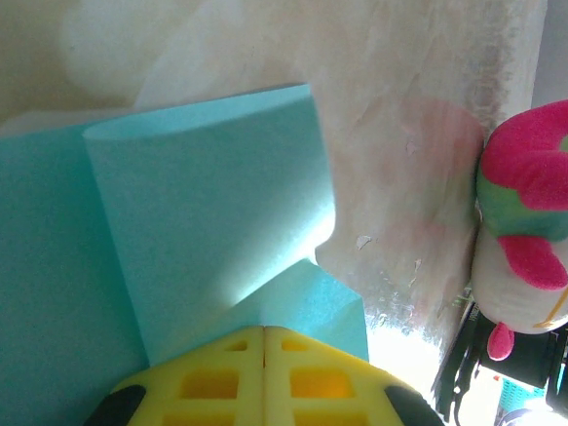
Tell me how far the end effector's fingertips are from the plush toy near column 525, row 263. Give it in metres. 0.260m
Report the depth value at the paper near column 213, row 188. Give it in metres. 0.074m
Side offset from my fingertips to the paper near column 213, row 188, in metres? left by 0.010m
